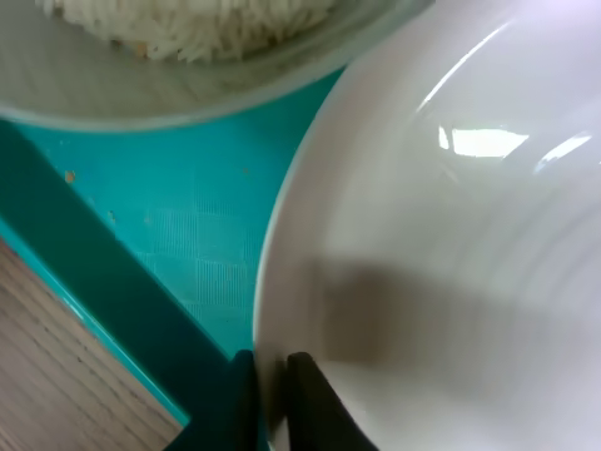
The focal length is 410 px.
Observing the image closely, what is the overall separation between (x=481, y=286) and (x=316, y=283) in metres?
0.039

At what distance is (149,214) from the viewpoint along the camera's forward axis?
105 millimetres

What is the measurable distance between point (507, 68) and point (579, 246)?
0.043m

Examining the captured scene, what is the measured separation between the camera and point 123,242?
10.8 cm

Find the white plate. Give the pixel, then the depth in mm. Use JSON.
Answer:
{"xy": [476, 251], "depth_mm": 97}

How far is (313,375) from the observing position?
0.078 metres

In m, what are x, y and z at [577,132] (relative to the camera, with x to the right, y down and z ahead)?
(0.056, -0.019, 0.086)

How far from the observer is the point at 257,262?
0.104 metres

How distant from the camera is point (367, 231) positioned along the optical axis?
0.096 metres

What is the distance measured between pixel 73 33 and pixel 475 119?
83 millimetres

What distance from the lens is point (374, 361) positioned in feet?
0.342

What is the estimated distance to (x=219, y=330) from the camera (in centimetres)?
11.2

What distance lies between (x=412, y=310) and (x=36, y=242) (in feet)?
0.311

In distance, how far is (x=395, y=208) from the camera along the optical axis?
3.72 inches

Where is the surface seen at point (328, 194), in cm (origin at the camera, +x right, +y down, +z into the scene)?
(0.6, -0.7, 9.2)

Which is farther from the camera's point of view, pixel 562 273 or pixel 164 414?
pixel 164 414

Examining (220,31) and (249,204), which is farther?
(249,204)

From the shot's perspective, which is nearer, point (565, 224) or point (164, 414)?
point (565, 224)
